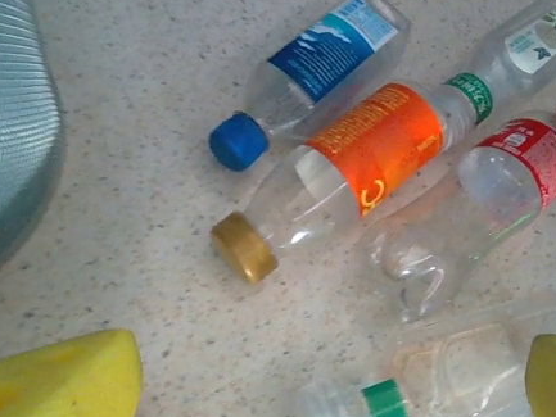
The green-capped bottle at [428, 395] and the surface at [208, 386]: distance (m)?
0.118 metres

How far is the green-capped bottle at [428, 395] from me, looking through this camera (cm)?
26.0 centimetres

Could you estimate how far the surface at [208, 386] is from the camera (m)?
0.284 metres

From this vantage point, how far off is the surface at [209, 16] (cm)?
36.5 centimetres

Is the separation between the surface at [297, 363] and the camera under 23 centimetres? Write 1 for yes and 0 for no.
0

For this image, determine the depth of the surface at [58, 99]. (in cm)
30.2 centimetres

